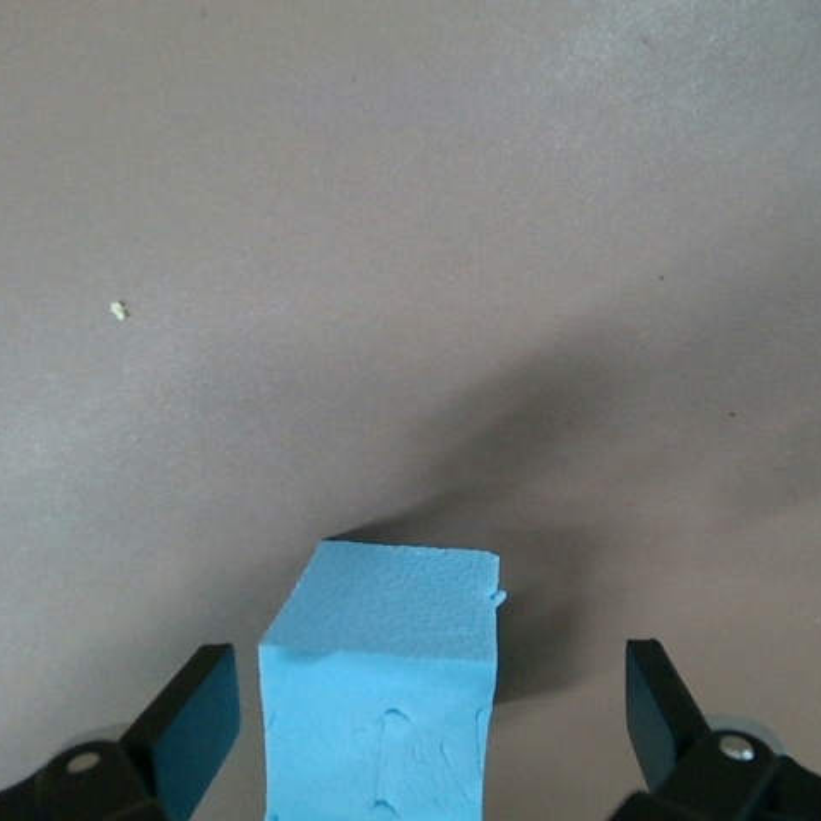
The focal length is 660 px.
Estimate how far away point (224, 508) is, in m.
0.218
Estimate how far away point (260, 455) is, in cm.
21.2
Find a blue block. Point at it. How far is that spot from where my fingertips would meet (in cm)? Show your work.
Where the fingertips would meet: at (432, 654), depth ≈ 16.4 cm
Blue block: at (378, 654), depth ≈ 15.3 cm
Ahead = object depth - fingertip depth = 15.3 - 16.4 = -1.1 cm
Right of the fingertips ≈ -1.2 cm
Down from the fingertips ≈ -0.4 cm
Straight-line distance = √(ahead² + right² + down²) = √((-1.1)² + (-1.2)² + (-0.4)²) = 1.7 cm
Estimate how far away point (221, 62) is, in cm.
18.2
